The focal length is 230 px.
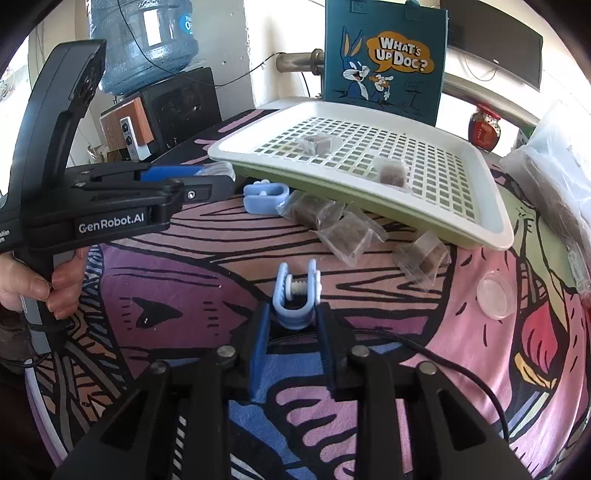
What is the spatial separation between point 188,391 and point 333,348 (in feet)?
0.189

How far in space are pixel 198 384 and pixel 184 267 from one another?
0.395 ft

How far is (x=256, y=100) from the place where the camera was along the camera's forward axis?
0.481m

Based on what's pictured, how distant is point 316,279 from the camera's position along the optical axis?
129mm

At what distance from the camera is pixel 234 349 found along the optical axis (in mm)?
77

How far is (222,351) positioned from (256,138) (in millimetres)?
271

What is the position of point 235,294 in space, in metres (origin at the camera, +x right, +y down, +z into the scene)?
(-0.038, 0.030, 0.145)

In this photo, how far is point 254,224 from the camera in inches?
7.44

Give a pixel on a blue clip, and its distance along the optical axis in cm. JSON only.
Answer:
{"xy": [295, 299], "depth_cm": 13.3}

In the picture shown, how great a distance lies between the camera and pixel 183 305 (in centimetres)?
14.0

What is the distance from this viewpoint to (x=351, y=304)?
0.137 m

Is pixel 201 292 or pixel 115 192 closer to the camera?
pixel 115 192

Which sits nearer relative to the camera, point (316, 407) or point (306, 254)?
point (316, 407)

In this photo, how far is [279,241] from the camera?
0.175m

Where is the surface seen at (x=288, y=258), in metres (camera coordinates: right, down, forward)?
(-0.003, 0.007, 0.163)

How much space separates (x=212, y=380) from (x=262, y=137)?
292mm

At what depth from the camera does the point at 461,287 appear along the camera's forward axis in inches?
5.33

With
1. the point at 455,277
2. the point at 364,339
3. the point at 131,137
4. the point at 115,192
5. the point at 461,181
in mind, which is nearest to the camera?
the point at 115,192
